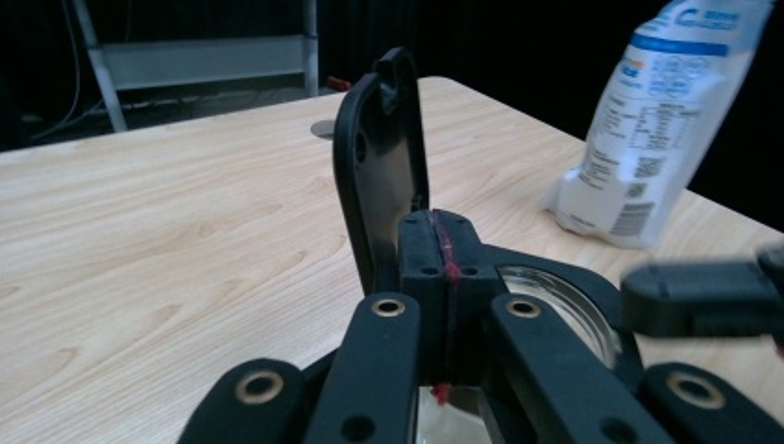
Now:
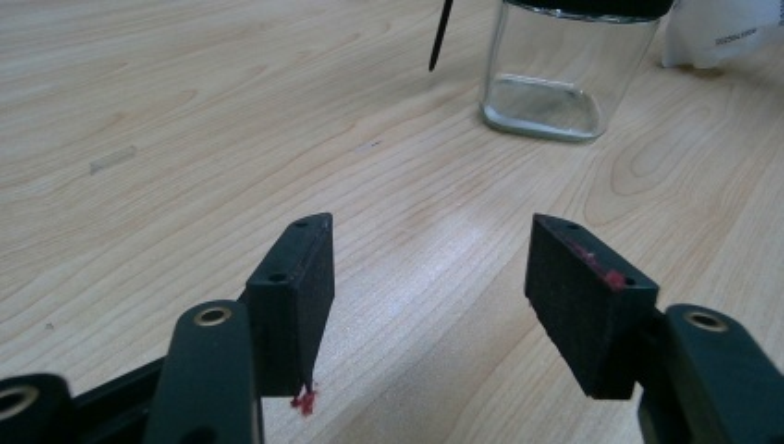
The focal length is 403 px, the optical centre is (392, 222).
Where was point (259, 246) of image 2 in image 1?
out of view
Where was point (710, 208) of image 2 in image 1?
out of view
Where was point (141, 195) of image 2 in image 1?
out of view
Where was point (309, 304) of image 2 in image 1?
on the gripper
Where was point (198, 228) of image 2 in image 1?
out of view
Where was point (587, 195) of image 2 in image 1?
out of view
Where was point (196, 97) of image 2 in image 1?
[72, 363]
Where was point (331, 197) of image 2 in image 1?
out of view
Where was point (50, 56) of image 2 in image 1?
out of view
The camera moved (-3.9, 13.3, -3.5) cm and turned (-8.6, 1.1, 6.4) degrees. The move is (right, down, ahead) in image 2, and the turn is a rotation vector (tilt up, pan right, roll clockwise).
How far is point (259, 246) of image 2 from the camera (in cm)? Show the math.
In image 1: out of view, so can't triangulate
Estimated depth: about 16.4 cm
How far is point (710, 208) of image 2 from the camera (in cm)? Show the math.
In image 1: out of view, so can't triangulate
Estimated depth: about 19.1 cm
